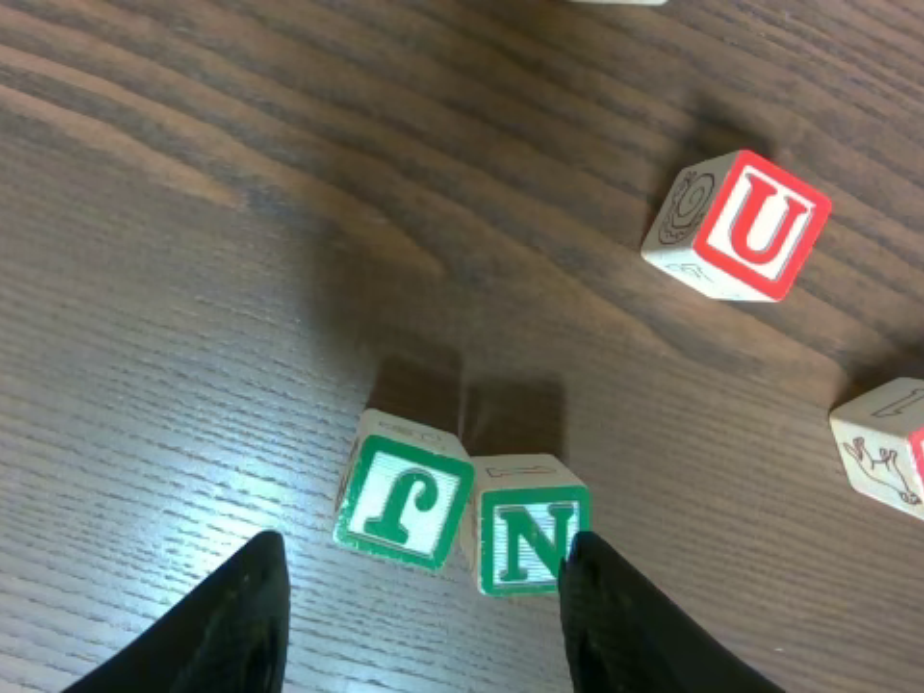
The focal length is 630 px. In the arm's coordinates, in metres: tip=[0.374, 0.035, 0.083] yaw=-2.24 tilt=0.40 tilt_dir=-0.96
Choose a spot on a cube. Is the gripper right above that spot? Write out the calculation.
Cube: at (405, 489)
Spot straight below the gripper: (385, 464)
Offset right in the picture ≈ 0.004 m
Offset up in the picture ≈ -0.007 m
Picture right, in the arm's axes = (cos(yaw), sin(yaw)) = (cos(-2.24), sin(-2.24)) = (-0.620, -0.784)
Picture up, in the arm's axes = (-sin(yaw), cos(yaw)) = (0.784, -0.620)
Move = offset right × picture right + offset up × picture up = 0.004 × (-0.620, -0.784) + (-0.007) × (0.784, -0.620) = (-0.008, 0.001) m
Goal = tip + move = (0.374, 0.035) + (-0.008, 0.001) = (0.366, 0.036) m
Distance to move = √((-0.008)² + 0.001²) = 0.008 m
Lined up (within 0.02 m)? 0.008 < 0.02, so yes
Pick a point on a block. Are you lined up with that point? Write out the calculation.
Block: at (744, 218)
Spot straight below the gripper: (385, 464)
Offset right in the picture ≈ 0.092 m
Offset up in the picture ≈ 0.063 m
Picture right, in the arm's axes = (cos(yaw), sin(yaw)) = (cos(-2.24), sin(-2.24)) = (-0.620, -0.784)
Picture up, in the arm's axes = (-sin(yaw), cos(yaw)) = (0.784, -0.620)
Move = offset right × picture right + offset up × picture up = 0.092 × (-0.620, -0.784) + 0.063 × (0.784, -0.620) = (-0.008, -0.111) m
Goal = tip + move = (0.374, 0.035) + (-0.008, -0.111) = (0.366, -0.076) m
Distance to move = √((-0.008)² + (-0.111)²) = 0.111 m
Lined up (within 0.02 m)? 0.111 ≥ 0.02, so no
